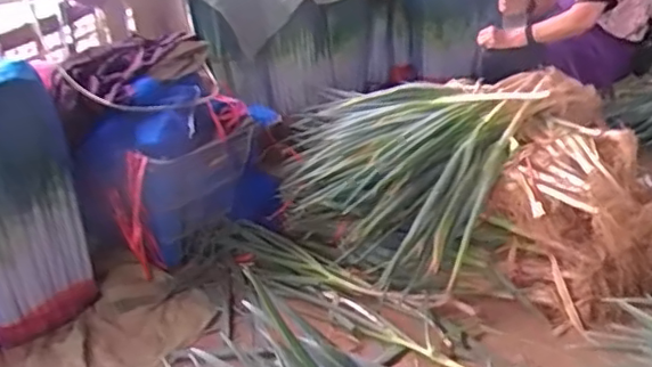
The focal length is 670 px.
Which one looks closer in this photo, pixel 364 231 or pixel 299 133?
pixel 364 231

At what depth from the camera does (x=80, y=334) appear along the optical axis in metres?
1.34

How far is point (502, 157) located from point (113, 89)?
0.94 metres

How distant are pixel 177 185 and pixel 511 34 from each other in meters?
1.18

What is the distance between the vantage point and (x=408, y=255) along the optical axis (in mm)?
1622

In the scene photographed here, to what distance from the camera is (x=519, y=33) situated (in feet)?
6.74

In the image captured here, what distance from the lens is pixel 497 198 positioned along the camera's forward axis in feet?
5.42

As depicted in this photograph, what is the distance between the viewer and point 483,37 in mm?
2056

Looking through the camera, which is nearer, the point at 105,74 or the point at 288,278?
the point at 105,74

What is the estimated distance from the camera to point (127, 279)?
1.52 m

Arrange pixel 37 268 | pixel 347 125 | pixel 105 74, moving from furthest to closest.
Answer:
pixel 347 125, pixel 105 74, pixel 37 268

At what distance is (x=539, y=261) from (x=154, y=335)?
3.066 feet

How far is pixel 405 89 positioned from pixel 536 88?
1.185 ft

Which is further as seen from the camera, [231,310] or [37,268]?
[231,310]

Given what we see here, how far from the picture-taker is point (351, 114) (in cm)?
185.4

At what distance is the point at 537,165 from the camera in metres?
1.66

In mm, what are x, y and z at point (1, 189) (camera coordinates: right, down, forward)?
(-544, 11, 1118)

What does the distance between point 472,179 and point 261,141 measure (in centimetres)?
54.1

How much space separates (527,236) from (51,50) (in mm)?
1209

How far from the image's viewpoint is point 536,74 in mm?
1804

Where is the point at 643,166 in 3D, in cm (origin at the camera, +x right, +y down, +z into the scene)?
(107.8, -5.6, 226.2)

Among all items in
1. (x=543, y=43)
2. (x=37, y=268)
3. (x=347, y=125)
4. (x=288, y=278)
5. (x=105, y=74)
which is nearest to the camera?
(x=37, y=268)

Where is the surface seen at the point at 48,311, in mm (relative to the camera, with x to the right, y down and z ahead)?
(-554, 256, 1329)
